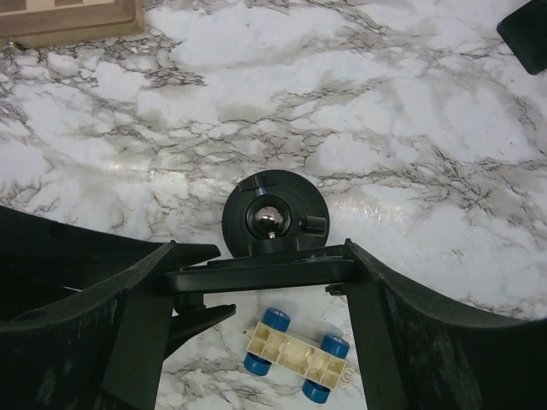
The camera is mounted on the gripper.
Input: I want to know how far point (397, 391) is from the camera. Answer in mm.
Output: 85 mm
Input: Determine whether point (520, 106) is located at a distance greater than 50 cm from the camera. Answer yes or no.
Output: No
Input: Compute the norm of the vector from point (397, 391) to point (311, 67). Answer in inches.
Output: 13.6 in
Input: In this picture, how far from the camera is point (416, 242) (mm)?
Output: 354 mm
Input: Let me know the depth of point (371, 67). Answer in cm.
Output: 36.4 cm
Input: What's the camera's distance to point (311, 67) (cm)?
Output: 36.6 cm
